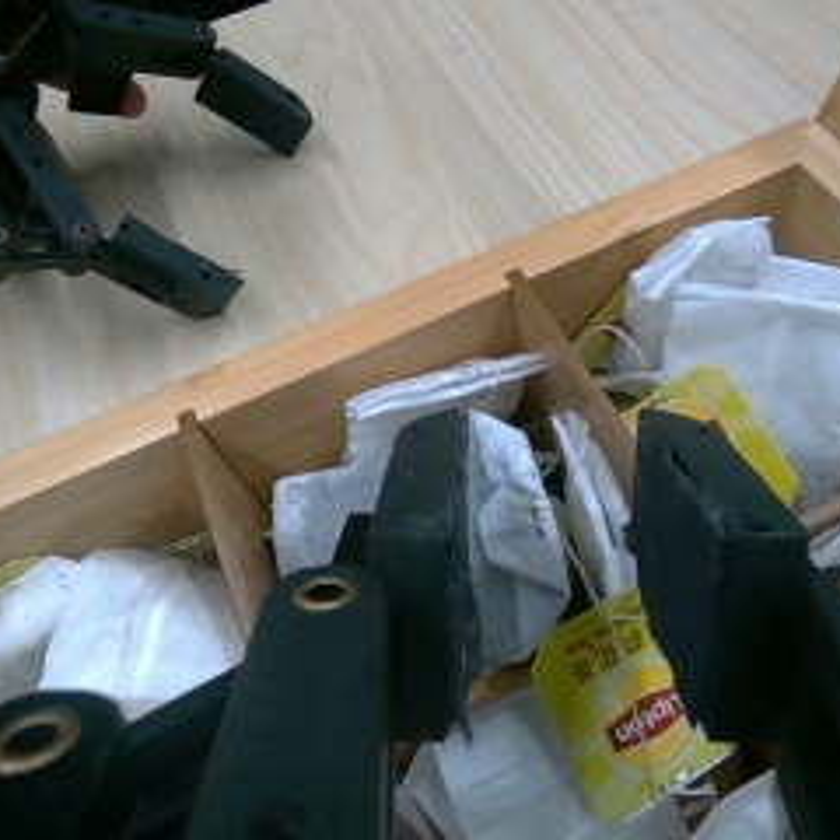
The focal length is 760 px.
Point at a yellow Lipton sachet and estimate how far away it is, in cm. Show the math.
Position in the image: (614, 712)
Opposite edges: (571, 623), (663, 788)
Size in the image = sqrt((663 - 571)**2 + (788 - 623)**2) = 189 px
Real size ~ 3.0 cm
Depth = focal length * real size / size in the image = 760 * 3.0 / 189 = 12.1 cm
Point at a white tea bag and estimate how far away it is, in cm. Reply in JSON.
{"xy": [516, 509], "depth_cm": 10.4}
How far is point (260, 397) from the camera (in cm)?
14.6
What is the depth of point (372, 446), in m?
0.144
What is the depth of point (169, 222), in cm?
28.7
